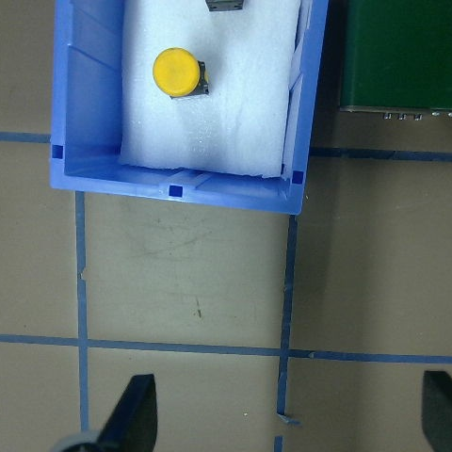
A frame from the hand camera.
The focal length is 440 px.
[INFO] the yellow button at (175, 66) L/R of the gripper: Left
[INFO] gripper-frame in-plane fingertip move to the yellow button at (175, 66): 3.0 inches to the left / 6.5 inches up
